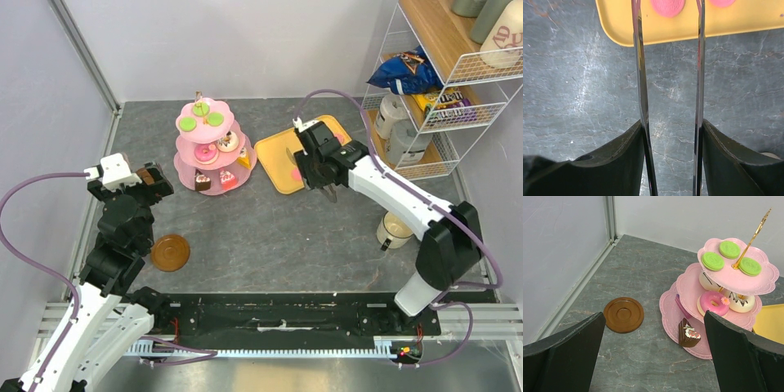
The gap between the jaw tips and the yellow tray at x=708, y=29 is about 161 mm.
